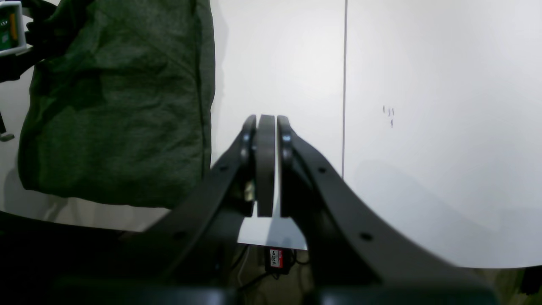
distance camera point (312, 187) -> approx. 7.6 cm
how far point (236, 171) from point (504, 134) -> approx. 20.4 cm
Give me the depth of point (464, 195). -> approx. 17.8 cm
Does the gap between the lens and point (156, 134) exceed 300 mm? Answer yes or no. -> no
